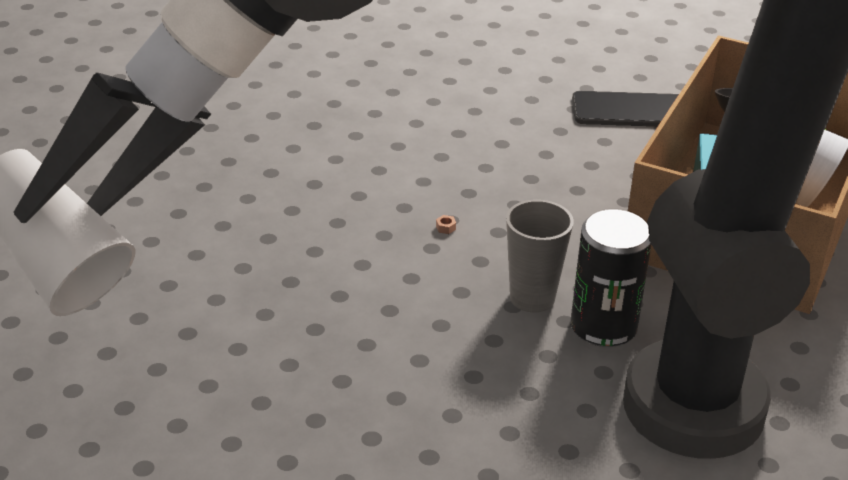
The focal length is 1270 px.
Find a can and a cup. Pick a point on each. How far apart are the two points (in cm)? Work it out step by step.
Can: pixel (610, 278), depth ≈ 117.7 cm
Cup: pixel (536, 254), depth ≈ 121.8 cm
Gap in the image plane ≈ 6.8 cm
Depth gap = 121.8 − 117.7 = 4.1 cm
Total distance = √(gap in the image plane² + depth gap²) = √(6.8² + 4.1²) = 7.9 cm
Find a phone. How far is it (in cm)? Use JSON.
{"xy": [621, 108], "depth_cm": 156.8}
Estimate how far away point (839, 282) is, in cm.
132.0
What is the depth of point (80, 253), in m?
0.841
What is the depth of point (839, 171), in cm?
147.7
